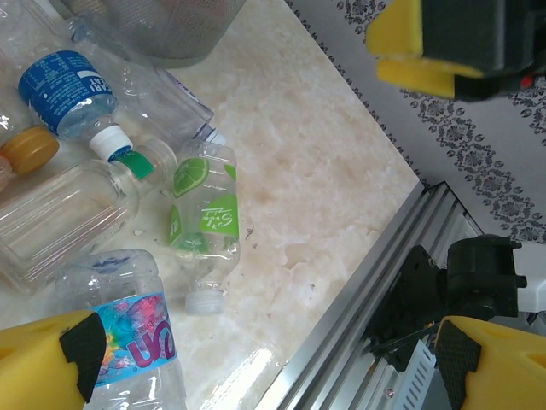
What's the white cap at (111, 143)'s width? Reply in plain English.
That'd be about 2.9 cm.
Is the white cap at (111, 143) farther from the camera than the colourful label at (135, 320), or is it the other way around? Reply in plain English.
I think the white cap.
Tell me the distance from the viewpoint to the grey bin at (177, 32). Reply in plain English.
36.1 cm, roughly.
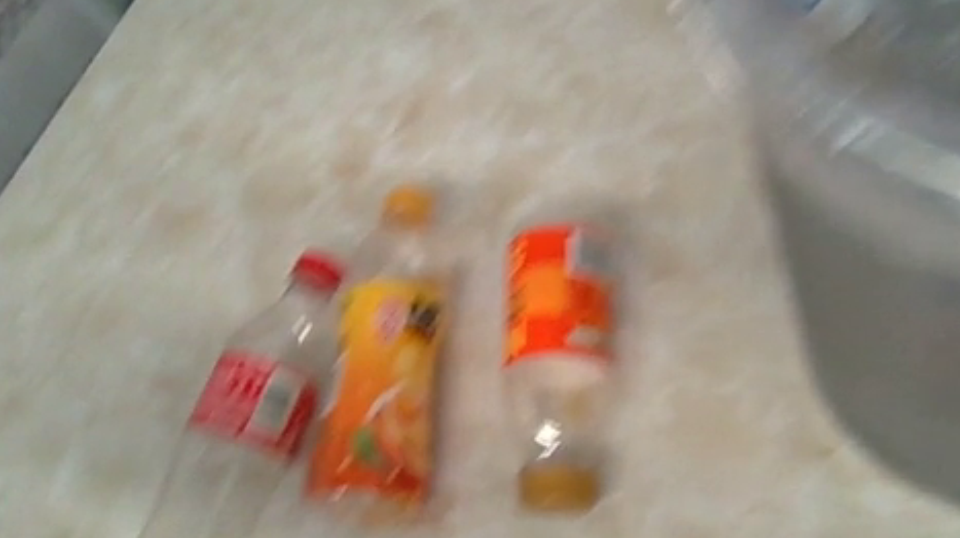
What's the orange juice bottle at (373, 454)'s width? Reply in plain English.
That'd be about 5.4 cm.
Tell me the distance from the viewpoint to the orange juice bottle at (373, 454). Reply in plain English.
41.2 cm, roughly.
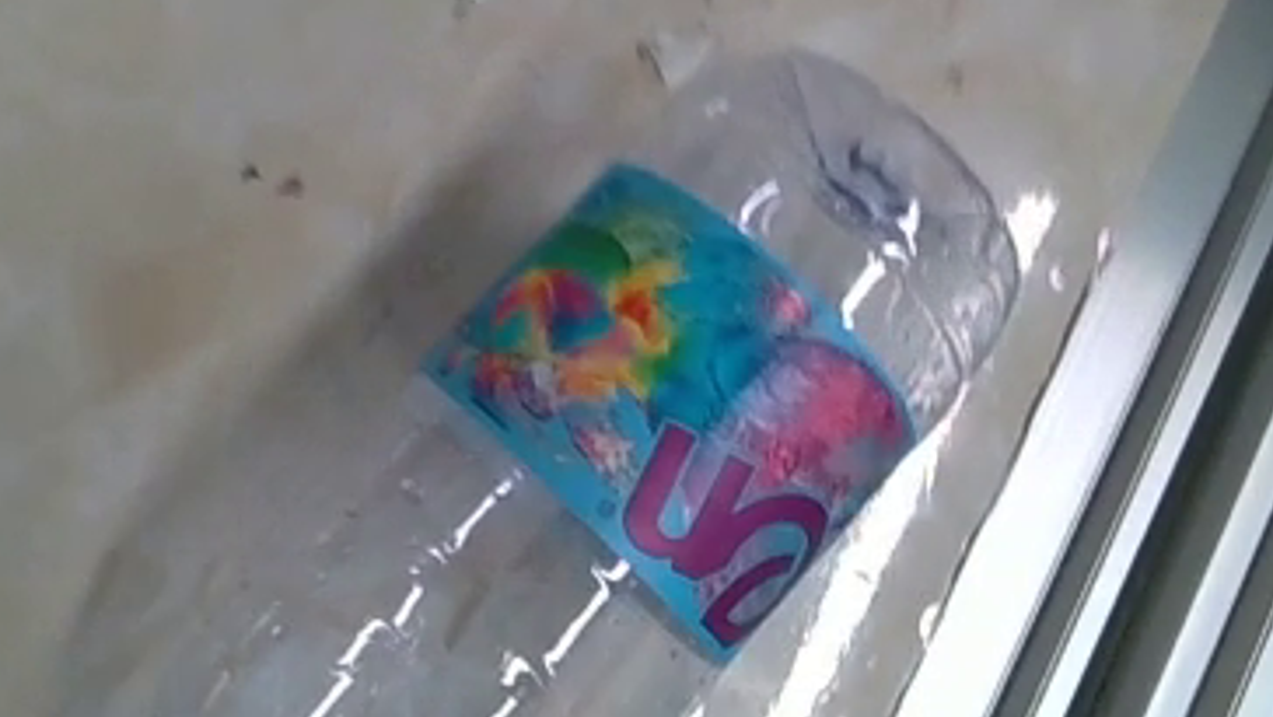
What's the blue-and-pink label at (645, 361)'s width? Reply in plain English.
That'd be about 6.3 cm.
Tell me the distance from the viewpoint to the blue-and-pink label at (645, 361). Reply in plain English.
19.8 cm, roughly.
